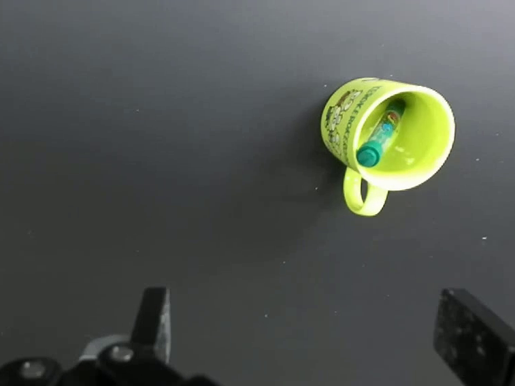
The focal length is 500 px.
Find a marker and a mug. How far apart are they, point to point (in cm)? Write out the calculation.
Marker: pixel (386, 130), depth: about 42.2 cm
Mug: pixel (345, 122), depth: about 42.8 cm
Difference in the image plane: about 3.4 cm
Depth difference = 42.8 - 42.2 = 0.6 cm
Straight-line distance = sqrt(difference in the image plane^2 + depth difference^2) = sqrt(3.4^2 + 0.6^2) = 3.5 cm
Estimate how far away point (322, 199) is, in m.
0.528
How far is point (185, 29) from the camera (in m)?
0.449
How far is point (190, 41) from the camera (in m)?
0.453
